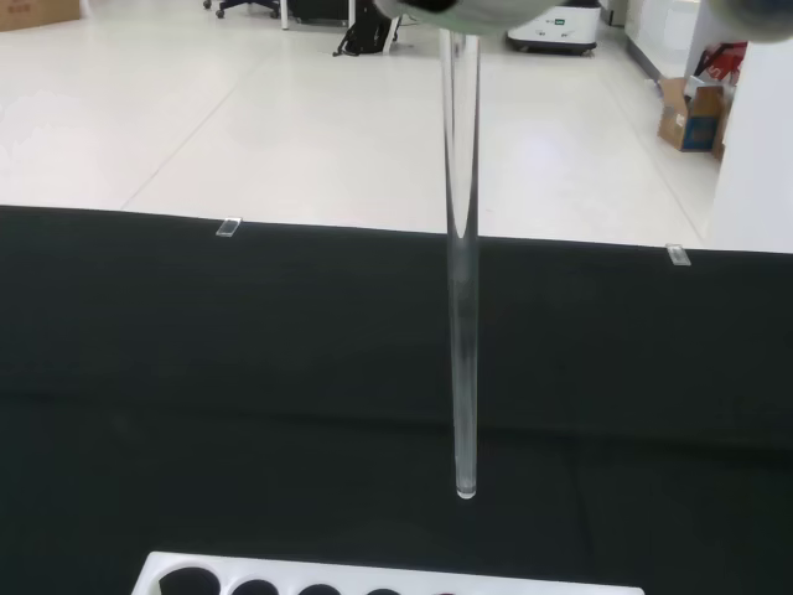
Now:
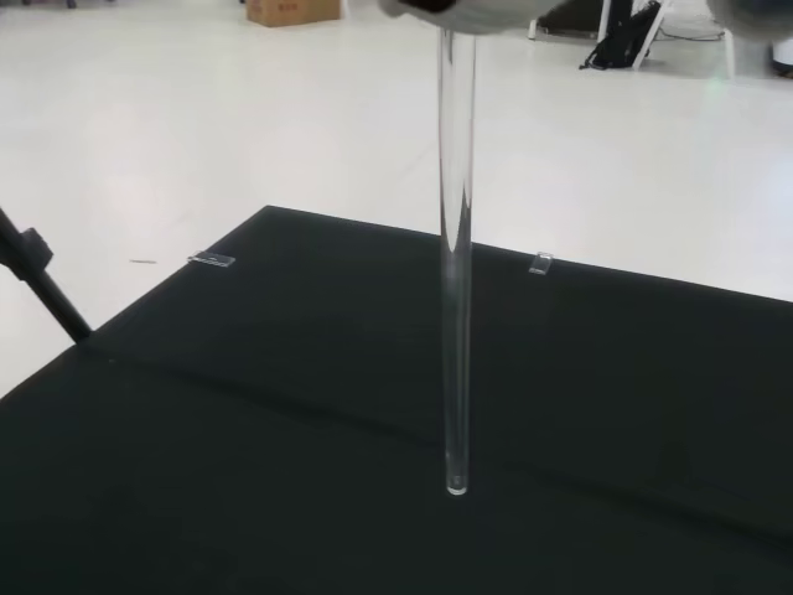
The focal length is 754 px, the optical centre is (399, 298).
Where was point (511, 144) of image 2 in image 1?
[270, 132]
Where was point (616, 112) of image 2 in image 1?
[370, 94]
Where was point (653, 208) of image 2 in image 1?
[406, 181]
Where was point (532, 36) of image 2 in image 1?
[285, 26]
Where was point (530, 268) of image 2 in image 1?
[220, 232]
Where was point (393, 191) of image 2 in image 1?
[149, 188]
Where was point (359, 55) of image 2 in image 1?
[105, 53]
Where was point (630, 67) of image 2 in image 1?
[380, 52]
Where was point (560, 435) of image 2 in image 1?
[225, 375]
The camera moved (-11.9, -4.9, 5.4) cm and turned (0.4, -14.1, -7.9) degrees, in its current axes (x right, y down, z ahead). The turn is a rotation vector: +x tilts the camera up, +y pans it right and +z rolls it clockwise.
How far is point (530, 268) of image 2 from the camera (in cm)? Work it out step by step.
In image 1: (220, 232)
Lens distortion: small
With the camera's turn undone = (220, 232) rotated by (-0.4, 14.1, 7.9) degrees = (418, 228)
Shift in x = 418 - 530 = -112 px
Pixels from centre = 418 - 399 = 19 px
Depth = (focal length · move right - pixels from centre · move ahead) / shift = (754 · (-11.9) - 19 · 5.4) / (-112) = (-8972.6 - 102.6) / (-112) = -9075.2 / (-112) = 81.0 cm
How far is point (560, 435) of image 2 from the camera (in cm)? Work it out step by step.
In image 1: (225, 375)
Lens distortion: small
With the camera's turn undone = (225, 375) rotated by (-0.4, 14.1, 7.9) degrees = (404, 367)
Shift in x = 404 - 560 = -156 px
Pixels from centre = 404 - 399 = 5 px
Depth = (focal length · move right - pixels from centre · move ahead) / shift = (754 · (-11.9) - 5 · 5.4) / (-156) = (-8972.6 - 27) / (-156) = -8999.6 / (-156) = 57.7 cm
